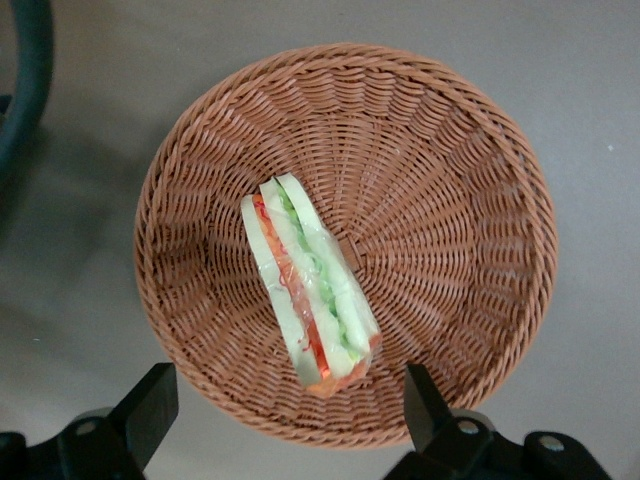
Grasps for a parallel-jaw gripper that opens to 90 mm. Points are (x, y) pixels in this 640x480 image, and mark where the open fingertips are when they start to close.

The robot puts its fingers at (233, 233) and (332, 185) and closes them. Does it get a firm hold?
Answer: No

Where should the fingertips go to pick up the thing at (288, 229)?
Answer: [[271, 348], [373, 281]]

